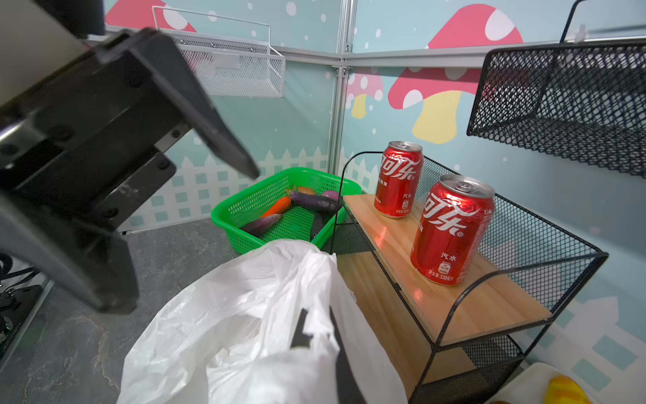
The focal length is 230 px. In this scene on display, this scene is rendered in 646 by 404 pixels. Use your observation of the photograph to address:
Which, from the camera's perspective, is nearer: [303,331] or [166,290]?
[303,331]

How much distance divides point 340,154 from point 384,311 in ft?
1.775

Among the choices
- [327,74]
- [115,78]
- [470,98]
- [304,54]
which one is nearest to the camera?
[115,78]

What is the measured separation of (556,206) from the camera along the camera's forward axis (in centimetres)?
33.7

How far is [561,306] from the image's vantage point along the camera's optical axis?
247 mm

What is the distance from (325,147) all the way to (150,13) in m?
0.563

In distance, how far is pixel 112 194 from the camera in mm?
134

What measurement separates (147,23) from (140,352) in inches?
25.11

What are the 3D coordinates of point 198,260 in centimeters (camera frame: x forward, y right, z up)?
(51.5, -27.1, -14.4)

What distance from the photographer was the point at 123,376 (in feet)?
0.427

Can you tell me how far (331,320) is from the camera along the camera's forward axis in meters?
0.082

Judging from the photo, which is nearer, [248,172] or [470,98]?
[248,172]

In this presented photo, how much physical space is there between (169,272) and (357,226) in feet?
1.339

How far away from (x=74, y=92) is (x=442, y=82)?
1.793 feet

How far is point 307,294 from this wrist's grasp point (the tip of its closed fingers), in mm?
11

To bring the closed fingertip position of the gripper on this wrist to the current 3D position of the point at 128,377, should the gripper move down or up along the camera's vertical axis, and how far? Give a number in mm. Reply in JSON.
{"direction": "down", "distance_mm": 49}

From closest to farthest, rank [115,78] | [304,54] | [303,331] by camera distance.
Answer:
[303,331] → [115,78] → [304,54]

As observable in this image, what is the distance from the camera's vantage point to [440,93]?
0.473 metres

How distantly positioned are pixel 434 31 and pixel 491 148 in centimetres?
25.5

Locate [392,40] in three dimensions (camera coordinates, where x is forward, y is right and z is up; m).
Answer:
(0.560, 0.186, 0.355)

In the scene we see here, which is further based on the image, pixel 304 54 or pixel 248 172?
pixel 304 54

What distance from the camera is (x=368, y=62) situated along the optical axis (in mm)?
608

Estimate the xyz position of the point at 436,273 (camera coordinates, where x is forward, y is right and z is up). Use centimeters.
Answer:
(26.4, 13.9, -8.8)

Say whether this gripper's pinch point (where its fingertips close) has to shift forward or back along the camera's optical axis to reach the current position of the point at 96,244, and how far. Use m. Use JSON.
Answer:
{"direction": "forward", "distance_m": 0.023}

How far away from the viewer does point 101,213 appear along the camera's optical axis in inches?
5.24

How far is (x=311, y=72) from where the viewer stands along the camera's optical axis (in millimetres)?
701

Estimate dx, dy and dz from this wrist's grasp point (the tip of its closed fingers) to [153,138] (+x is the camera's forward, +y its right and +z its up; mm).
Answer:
(50, -104, 83)
